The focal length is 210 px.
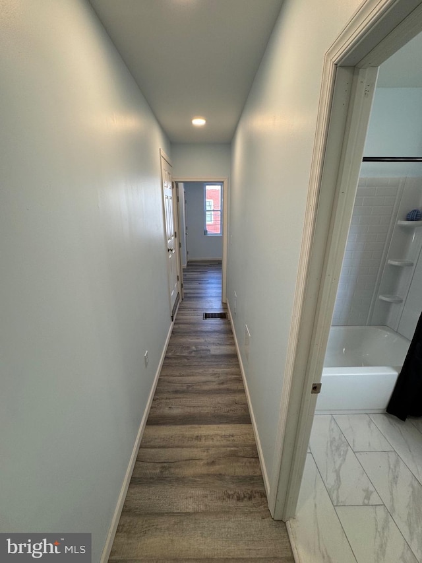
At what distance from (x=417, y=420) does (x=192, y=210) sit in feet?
20.1

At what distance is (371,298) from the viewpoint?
2295 millimetres

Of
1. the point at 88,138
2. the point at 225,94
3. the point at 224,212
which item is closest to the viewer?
the point at 88,138

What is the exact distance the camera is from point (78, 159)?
857 millimetres

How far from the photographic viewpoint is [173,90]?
5.60 feet

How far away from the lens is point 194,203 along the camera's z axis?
6.33 meters

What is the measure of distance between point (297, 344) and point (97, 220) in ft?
3.47

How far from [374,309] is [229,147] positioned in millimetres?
2976

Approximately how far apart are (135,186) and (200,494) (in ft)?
6.87

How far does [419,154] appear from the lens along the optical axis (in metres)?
1.89

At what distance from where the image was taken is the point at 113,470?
1.14 meters

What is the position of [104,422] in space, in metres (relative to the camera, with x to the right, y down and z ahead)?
(-0.54, 0.72, 1.06)

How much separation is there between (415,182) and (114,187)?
102 inches

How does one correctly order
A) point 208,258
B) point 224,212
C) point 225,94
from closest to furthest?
point 225,94, point 224,212, point 208,258

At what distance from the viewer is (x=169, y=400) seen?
1.94m

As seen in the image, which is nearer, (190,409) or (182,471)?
(182,471)

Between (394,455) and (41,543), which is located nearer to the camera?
(41,543)

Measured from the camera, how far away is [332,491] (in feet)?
4.22

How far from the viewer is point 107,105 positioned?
1.12 metres

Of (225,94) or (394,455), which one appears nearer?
(394,455)

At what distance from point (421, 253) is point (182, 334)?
2.78m

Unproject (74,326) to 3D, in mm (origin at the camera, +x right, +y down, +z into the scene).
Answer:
(-540, 177, 828)

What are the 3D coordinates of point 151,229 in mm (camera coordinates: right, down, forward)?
(-577, -503, 2025)
